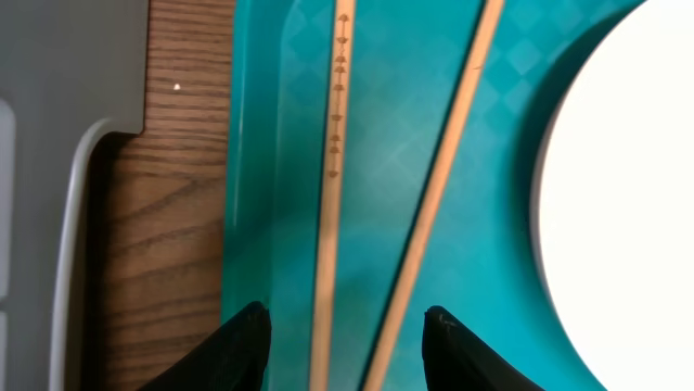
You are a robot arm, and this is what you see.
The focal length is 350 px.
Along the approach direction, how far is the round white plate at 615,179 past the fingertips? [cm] Around 6cm
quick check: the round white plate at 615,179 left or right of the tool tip Right
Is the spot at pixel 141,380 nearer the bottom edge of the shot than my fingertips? Yes
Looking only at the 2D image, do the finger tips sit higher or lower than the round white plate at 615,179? Lower
